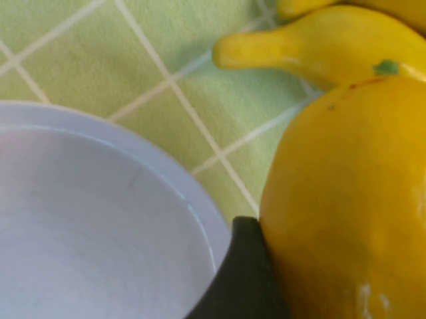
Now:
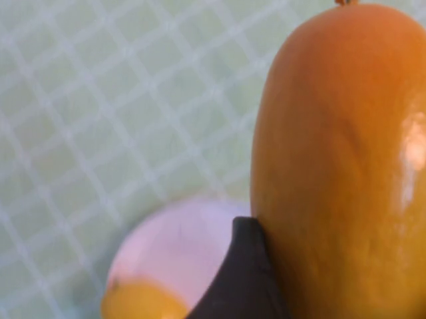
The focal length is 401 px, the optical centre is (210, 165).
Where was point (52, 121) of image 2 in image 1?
out of view
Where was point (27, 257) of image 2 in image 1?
out of view
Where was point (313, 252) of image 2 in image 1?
moved
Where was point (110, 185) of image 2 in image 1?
out of view
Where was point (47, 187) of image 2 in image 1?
out of view
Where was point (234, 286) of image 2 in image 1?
on the gripper
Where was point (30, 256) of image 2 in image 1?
out of view
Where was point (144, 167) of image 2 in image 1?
out of view
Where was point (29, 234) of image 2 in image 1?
out of view
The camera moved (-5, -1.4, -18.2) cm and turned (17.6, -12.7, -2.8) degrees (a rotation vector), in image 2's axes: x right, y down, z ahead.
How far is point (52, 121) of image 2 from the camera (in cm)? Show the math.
Same point in image 1: out of view, so can't triangulate
Depth by eye ≈ 39.2 cm
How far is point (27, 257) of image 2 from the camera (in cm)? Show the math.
Same point in image 1: out of view, so can't triangulate
Depth by eye ≈ 38.2 cm
